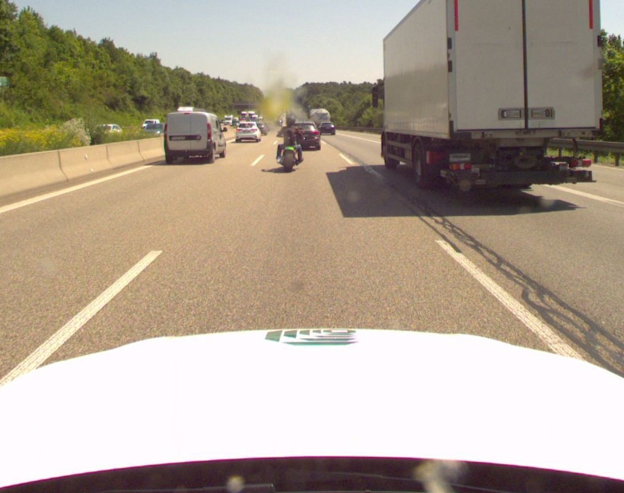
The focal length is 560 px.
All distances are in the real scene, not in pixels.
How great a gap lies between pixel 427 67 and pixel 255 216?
4584 millimetres

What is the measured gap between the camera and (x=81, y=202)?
35.5ft

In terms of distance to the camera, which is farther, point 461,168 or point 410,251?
point 461,168

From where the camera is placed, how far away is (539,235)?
23.8 feet

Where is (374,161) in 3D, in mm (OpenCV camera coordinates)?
(2210, -3001, 19719)

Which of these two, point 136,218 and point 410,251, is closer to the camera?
point 410,251

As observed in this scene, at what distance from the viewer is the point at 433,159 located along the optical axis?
1089cm

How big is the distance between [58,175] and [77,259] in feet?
28.2

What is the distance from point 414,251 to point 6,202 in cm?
834

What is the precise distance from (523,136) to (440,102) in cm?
157

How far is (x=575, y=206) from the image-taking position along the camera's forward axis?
949cm

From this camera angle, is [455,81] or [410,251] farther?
[455,81]

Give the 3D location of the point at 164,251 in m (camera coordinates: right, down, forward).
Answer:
(-1.73, 0.03, 6.67)

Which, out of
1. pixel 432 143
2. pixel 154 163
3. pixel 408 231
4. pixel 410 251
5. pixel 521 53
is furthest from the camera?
pixel 154 163

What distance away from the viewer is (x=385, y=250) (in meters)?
6.59

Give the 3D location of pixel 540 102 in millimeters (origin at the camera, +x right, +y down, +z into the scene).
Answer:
(3667, -2271, 8732)

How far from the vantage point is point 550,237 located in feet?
23.4

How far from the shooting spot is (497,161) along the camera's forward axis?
926 centimetres

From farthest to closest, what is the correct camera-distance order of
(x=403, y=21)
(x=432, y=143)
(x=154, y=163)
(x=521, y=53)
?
(x=154, y=163) → (x=403, y=21) → (x=432, y=143) → (x=521, y=53)

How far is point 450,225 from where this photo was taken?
8169 mm

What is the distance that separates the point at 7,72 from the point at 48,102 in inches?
353

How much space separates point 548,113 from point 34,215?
861 cm

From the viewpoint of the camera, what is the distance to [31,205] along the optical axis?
34.8ft
